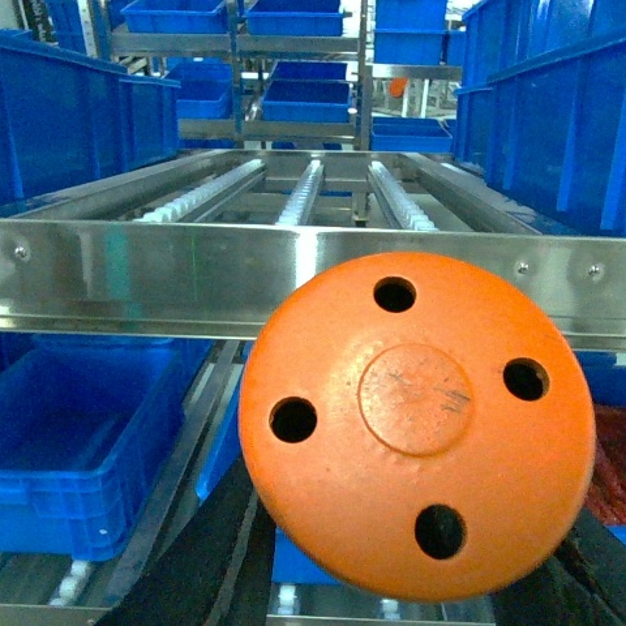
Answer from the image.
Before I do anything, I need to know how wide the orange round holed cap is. 45 millimeters
